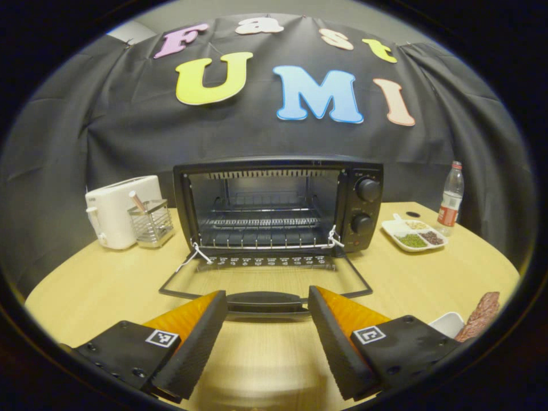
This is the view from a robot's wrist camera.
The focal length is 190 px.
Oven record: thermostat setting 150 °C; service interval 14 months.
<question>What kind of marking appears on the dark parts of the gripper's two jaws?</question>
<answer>Each jaw bears a small square black-and-white marker.</answer>
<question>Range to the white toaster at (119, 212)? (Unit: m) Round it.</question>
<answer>0.32</answer>
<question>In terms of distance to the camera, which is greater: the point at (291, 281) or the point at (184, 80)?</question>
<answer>point at (184, 80)</answer>
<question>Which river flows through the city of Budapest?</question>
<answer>The Danube flows through Budapest.</answer>
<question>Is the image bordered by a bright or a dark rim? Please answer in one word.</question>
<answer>Dark</answer>
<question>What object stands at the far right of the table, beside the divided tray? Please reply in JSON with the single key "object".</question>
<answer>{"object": "bottle"}</answer>
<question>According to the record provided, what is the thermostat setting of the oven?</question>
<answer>The thermostat setting of the oven is 150 °C.</answer>
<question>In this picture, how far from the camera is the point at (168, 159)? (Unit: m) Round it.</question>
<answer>0.60</answer>
